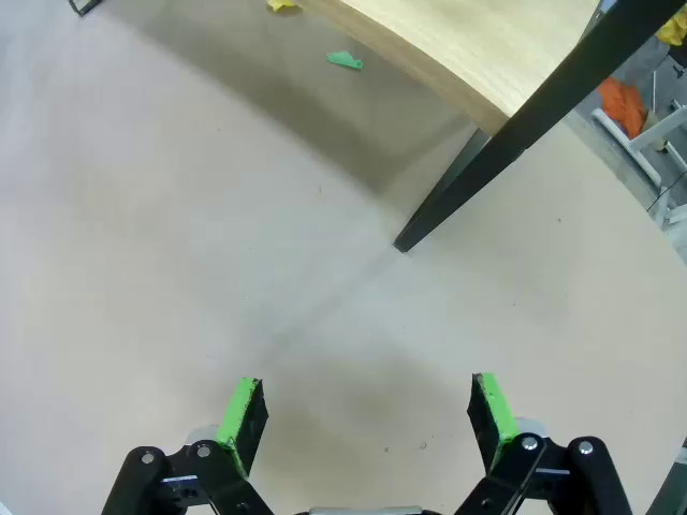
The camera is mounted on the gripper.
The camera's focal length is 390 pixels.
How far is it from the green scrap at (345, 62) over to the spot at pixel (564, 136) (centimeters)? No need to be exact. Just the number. 21
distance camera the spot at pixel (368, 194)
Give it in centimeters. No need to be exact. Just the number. 27
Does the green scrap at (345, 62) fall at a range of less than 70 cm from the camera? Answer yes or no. yes
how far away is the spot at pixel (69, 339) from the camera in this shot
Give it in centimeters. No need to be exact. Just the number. 23
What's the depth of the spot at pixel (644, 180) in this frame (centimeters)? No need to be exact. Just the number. 139
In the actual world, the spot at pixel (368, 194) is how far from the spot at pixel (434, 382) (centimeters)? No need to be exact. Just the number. 14
